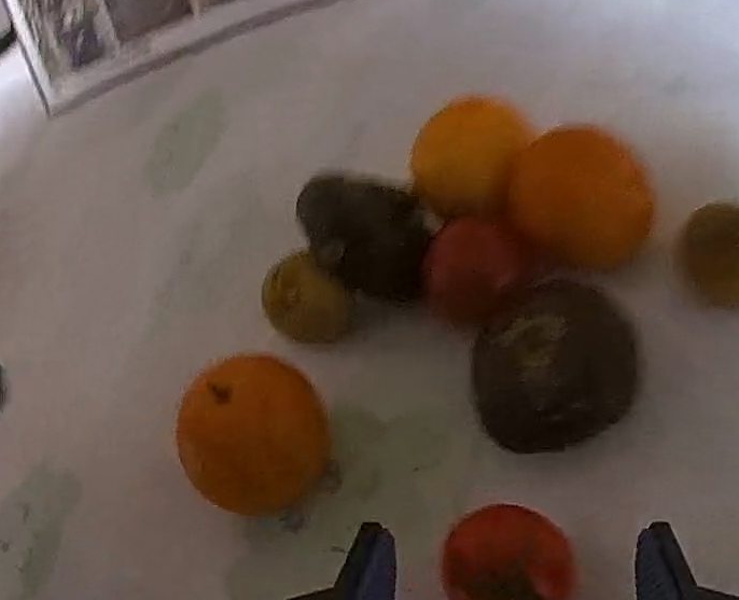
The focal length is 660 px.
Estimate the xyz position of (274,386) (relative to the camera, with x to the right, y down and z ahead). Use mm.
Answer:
(-23, 20, 154)

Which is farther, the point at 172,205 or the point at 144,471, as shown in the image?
the point at 172,205

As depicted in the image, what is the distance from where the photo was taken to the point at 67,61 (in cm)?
40.4

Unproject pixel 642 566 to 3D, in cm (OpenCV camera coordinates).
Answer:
(4.5, 4.5, 9.9)

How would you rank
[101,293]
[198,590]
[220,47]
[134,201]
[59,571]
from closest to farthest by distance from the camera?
[198,590]
[59,571]
[101,293]
[134,201]
[220,47]

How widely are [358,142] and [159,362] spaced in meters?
0.107

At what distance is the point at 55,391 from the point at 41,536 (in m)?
0.059

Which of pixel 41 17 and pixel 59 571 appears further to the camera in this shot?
pixel 41 17

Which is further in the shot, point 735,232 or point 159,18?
point 159,18

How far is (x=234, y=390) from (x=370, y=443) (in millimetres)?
38

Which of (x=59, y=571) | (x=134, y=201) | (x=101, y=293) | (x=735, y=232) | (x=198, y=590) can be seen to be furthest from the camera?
(x=134, y=201)

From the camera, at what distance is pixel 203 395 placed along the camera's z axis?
0.156 meters

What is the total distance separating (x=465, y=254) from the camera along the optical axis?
0.162 metres

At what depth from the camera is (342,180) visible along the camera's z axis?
0.180m

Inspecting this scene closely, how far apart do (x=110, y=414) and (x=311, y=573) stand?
0.333ft

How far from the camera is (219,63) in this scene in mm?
351

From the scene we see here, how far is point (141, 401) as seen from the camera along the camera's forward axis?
20.9cm

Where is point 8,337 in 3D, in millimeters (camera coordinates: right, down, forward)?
(-170, 12, 275)

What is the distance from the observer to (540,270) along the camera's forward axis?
0.538ft

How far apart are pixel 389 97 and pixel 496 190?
0.106m

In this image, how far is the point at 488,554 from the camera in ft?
0.375

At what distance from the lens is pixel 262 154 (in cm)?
26.9

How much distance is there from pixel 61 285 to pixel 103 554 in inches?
5.48
